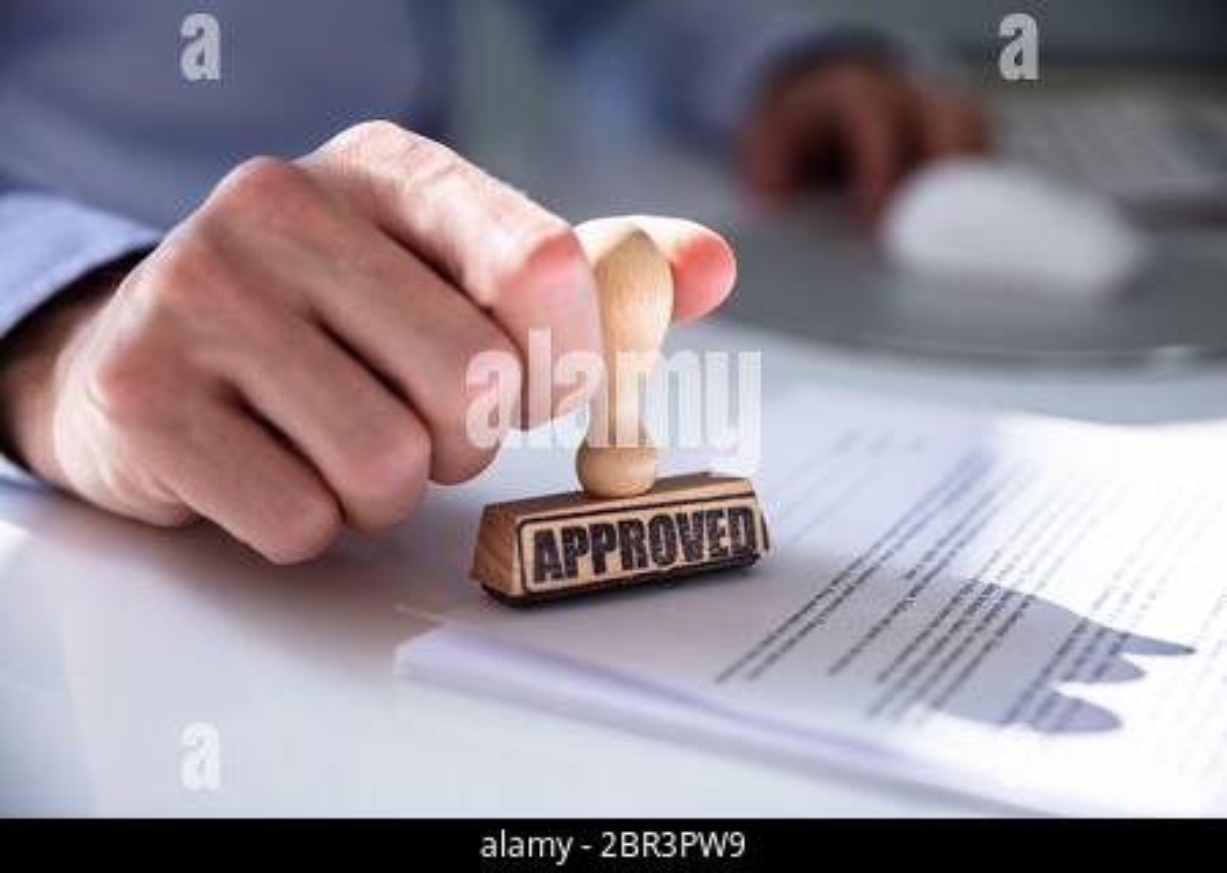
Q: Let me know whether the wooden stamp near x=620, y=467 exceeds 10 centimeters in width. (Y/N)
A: N
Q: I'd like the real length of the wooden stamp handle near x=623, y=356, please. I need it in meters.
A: 0.062
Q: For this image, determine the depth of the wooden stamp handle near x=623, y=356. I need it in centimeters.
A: 56.5
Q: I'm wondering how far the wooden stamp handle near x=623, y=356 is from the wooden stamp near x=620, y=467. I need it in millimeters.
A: 28
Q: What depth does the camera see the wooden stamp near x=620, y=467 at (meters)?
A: 0.576
